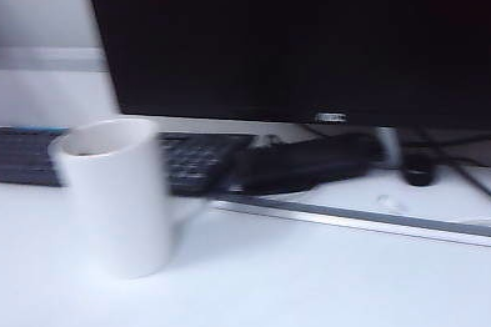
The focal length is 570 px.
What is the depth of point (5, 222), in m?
0.626
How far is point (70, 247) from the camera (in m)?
0.566
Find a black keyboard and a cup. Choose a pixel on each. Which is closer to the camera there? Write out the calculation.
Black keyboard: at (9, 155), depth ≈ 74.3 cm
Cup: at (109, 166), depth ≈ 44.9 cm
Comparison: 44.9 < 74.3
Closer: cup
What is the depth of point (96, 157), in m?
0.444
